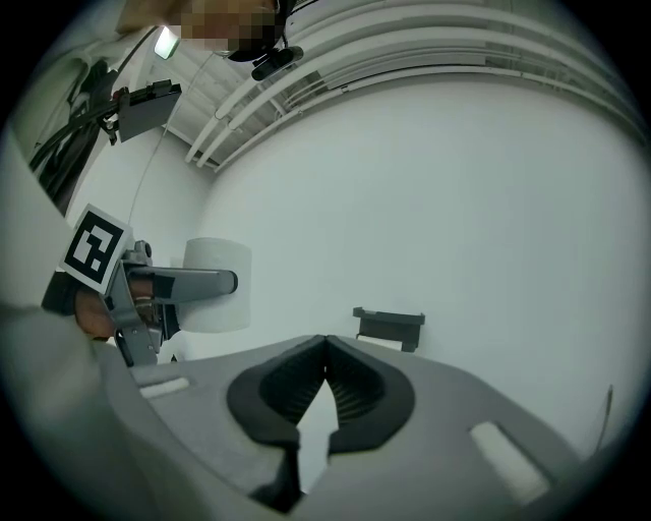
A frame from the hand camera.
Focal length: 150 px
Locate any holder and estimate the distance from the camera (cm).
<387, 327>, 39.6 cm

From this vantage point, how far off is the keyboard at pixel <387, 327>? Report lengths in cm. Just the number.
Not visible.

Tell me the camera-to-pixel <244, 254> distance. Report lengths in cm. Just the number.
17.3

